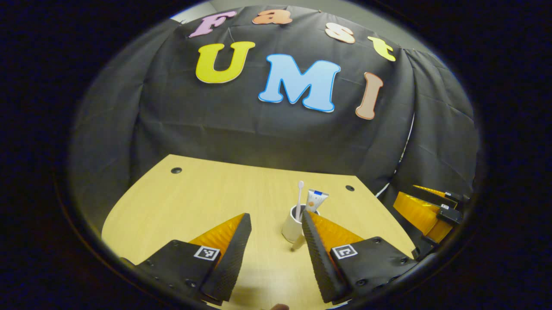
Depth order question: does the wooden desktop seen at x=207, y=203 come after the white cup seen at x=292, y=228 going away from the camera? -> yes
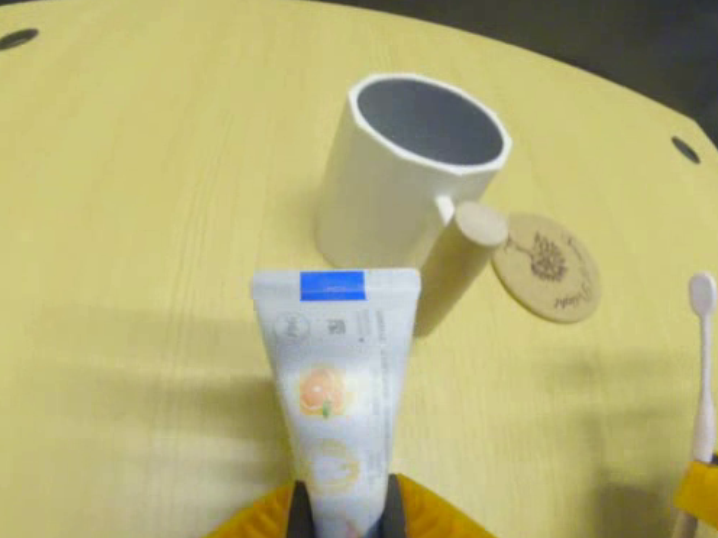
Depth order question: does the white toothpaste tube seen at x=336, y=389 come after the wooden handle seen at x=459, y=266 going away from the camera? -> no
